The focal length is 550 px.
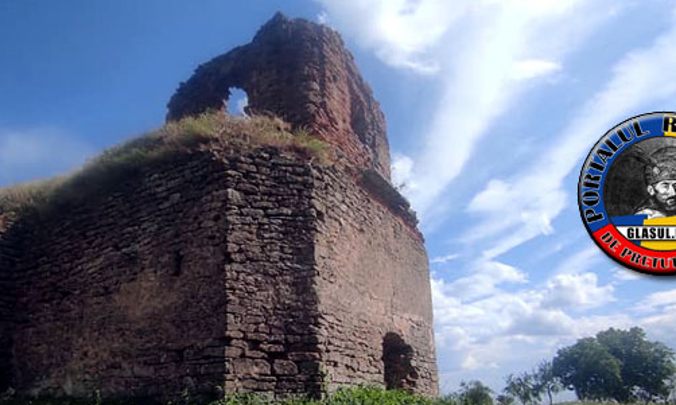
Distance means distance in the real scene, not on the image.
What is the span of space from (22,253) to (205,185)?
4.92 metres

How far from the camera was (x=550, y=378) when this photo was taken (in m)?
34.0

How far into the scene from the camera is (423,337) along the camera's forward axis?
40.0 feet

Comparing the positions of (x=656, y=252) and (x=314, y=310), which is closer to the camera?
(x=656, y=252)

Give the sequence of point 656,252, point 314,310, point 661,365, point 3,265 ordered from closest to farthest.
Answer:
point 656,252 → point 314,310 → point 3,265 → point 661,365

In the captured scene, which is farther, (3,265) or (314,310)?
(3,265)

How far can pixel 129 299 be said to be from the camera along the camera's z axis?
8922mm

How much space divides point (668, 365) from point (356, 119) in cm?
2646

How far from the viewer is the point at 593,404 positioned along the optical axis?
9.97 metres

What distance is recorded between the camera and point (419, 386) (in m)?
11.1

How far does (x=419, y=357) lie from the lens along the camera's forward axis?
11.5 meters

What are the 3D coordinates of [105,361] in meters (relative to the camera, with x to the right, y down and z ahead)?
(-3.88, 2.65, 8.78)

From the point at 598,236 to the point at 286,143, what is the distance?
16.7 feet

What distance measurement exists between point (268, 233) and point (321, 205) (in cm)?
108

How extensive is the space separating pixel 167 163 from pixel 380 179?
4379 millimetres

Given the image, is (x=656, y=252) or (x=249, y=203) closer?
(x=656, y=252)

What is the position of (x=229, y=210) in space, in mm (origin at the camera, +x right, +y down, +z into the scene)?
(-1713, 125, 8517)

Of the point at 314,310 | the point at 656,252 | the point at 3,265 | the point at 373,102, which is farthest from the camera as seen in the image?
the point at 373,102

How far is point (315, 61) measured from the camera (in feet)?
39.1

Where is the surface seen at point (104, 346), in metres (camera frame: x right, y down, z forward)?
(-3.95, 2.43, 8.89)

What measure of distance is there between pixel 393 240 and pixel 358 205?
163 centimetres

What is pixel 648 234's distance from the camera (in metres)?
6.42

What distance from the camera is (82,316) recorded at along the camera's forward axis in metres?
9.39
